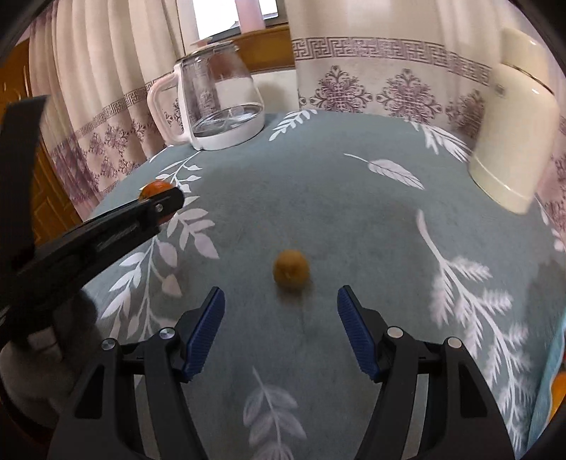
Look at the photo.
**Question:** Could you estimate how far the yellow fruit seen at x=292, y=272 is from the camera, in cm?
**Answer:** Approximately 14.7 cm.

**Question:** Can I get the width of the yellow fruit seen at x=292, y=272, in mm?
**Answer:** The yellow fruit seen at x=292, y=272: about 25 mm.

